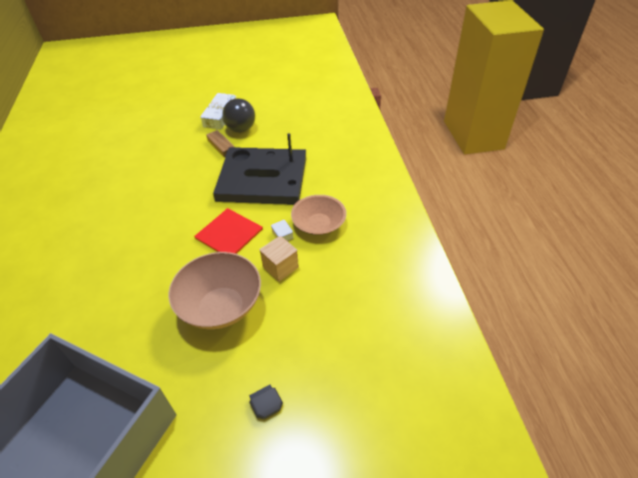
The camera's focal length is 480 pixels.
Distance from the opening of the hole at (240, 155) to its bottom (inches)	0.5
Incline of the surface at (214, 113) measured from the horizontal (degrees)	1
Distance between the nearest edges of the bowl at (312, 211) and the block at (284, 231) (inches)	0.4
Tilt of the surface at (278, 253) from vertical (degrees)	90
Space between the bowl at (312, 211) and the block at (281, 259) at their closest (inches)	1.6
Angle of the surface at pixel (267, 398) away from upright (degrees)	89
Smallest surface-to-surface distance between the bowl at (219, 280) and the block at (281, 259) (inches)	1.1
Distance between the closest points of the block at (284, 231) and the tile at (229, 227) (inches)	0.6
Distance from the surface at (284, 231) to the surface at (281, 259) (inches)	3.1
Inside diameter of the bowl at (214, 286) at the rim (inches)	4.7
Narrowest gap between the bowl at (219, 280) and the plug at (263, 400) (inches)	3.5
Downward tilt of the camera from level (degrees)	48
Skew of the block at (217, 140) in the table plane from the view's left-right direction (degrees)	54
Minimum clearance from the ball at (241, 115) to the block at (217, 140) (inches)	0.7
